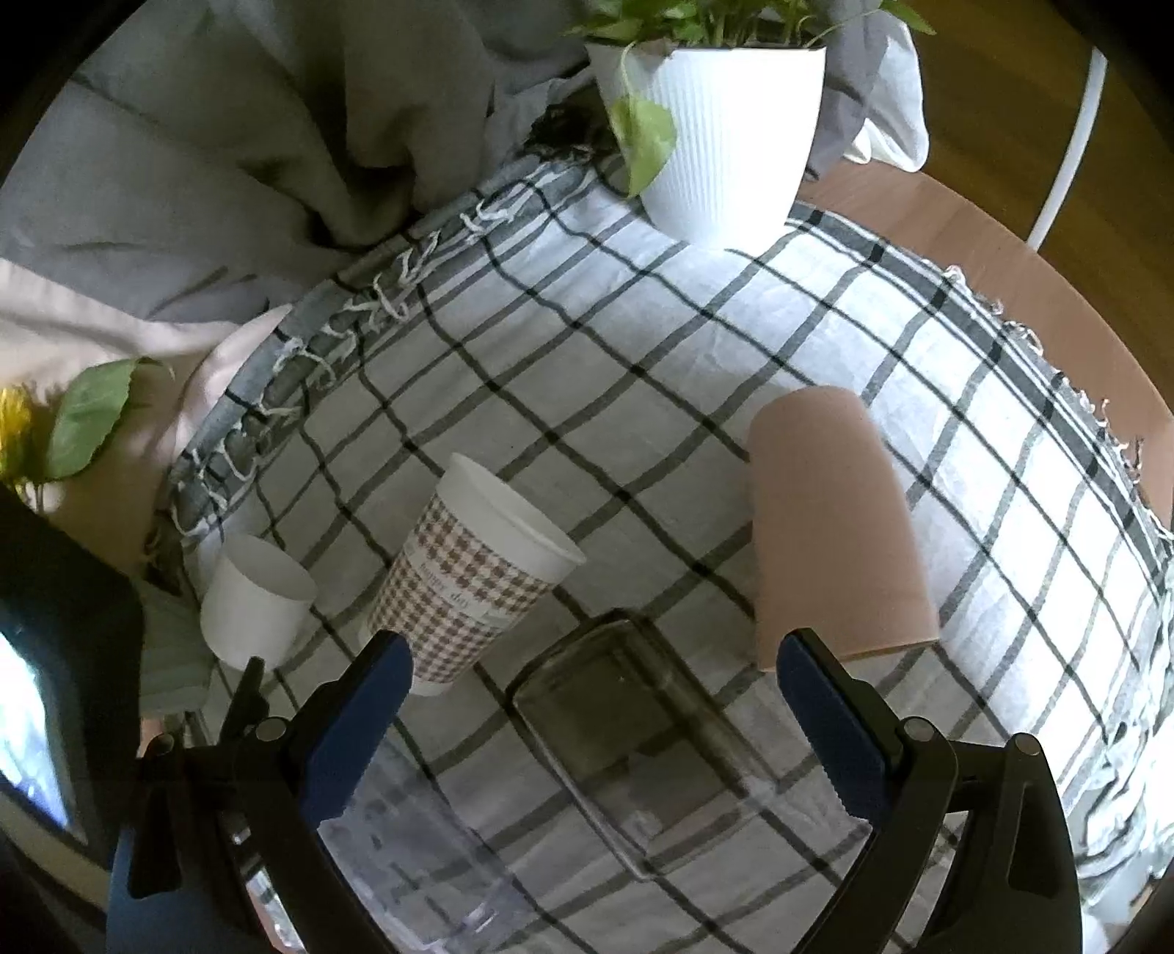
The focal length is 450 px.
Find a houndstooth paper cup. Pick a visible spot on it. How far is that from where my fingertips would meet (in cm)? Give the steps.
Where the fingertips would meet: at (597, 628), depth ~ 12.9 cm
Houndstooth paper cup: at (483, 555), depth ~ 16.1 cm
Forward = object depth - fingertip depth = 16.1 - 12.9 = 3.2 cm
Right of the fingertips ~ -4.1 cm
Down from the fingertips ~ -1.8 cm
Distance = sqrt(forward**2 + right**2 + down**2) = sqrt(3.2**2 + (-4.1)**2 + (-1.8)**2) = 5.5 cm
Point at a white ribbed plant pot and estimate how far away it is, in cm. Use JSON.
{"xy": [748, 197], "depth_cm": 22.1}
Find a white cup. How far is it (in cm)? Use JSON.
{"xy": [258, 597], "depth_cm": 18.8}
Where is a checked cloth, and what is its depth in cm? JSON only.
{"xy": [536, 332], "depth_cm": 27.0}
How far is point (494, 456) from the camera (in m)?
0.25
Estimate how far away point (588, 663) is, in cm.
15.1
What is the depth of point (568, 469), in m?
0.23
